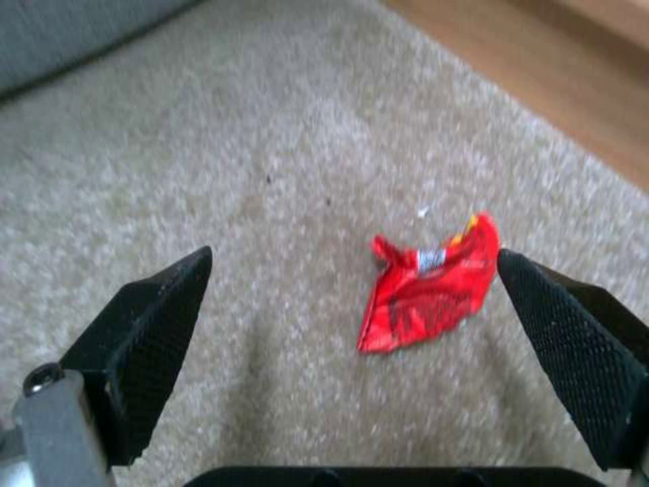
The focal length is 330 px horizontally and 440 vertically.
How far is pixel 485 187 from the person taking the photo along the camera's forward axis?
0.653 feet

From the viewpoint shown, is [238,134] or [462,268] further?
[238,134]

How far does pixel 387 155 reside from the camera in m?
0.210

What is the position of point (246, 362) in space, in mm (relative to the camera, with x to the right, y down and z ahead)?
(-35, 40, 147)

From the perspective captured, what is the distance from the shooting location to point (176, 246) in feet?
0.571

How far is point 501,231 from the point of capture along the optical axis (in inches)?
7.22

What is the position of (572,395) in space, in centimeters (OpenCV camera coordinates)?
(6.4, 3.0, 8.5)

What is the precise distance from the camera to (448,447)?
13.2cm

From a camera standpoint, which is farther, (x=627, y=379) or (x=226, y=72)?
(x=226, y=72)

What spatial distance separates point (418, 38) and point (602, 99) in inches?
5.19

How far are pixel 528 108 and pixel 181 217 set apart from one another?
23.9cm

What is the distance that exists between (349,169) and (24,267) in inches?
6.96

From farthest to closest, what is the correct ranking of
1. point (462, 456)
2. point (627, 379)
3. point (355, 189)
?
point (355, 189) → point (462, 456) → point (627, 379)

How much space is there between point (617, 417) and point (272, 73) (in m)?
0.235

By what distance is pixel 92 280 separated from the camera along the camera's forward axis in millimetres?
163

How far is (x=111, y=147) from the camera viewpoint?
20.4 centimetres

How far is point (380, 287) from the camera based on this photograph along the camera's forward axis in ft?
0.506
